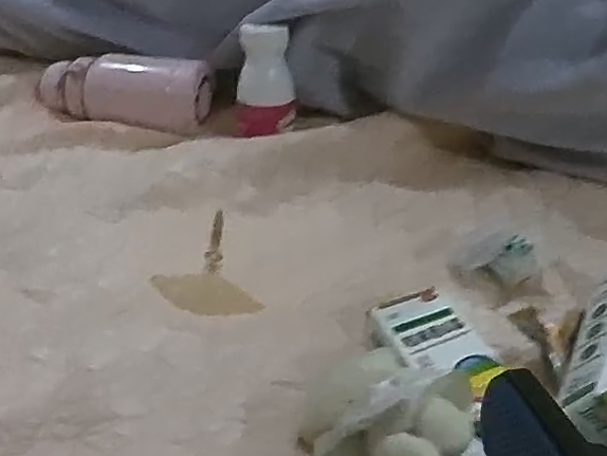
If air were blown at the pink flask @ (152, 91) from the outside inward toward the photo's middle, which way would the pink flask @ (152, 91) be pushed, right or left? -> right
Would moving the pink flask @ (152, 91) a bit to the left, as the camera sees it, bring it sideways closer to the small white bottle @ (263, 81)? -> no
